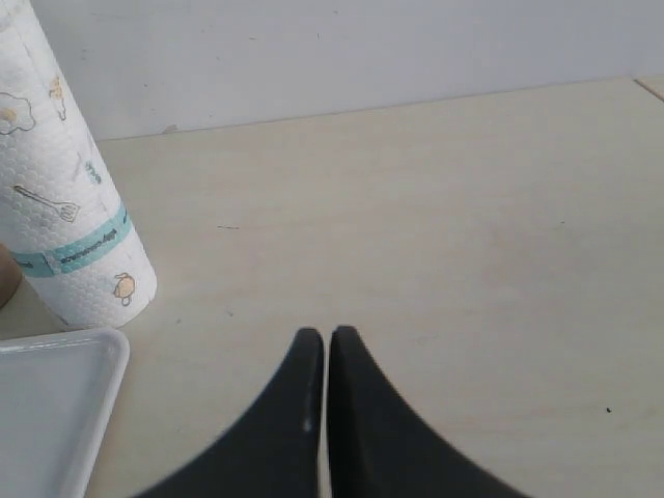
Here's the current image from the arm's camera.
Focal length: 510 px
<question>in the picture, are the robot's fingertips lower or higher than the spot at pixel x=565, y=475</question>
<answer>Higher</answer>
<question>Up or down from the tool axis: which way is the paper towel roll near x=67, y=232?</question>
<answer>down</answer>
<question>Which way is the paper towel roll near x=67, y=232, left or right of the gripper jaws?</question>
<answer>left</answer>
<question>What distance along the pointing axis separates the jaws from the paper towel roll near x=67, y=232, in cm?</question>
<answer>22.0</answer>
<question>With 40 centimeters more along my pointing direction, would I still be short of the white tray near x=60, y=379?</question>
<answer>No</answer>
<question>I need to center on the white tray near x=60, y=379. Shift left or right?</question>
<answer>left</answer>
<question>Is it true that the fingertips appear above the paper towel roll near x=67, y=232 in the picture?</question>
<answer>No</answer>
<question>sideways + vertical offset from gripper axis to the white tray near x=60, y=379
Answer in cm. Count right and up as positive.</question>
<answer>[-18.6, -15.5]</answer>
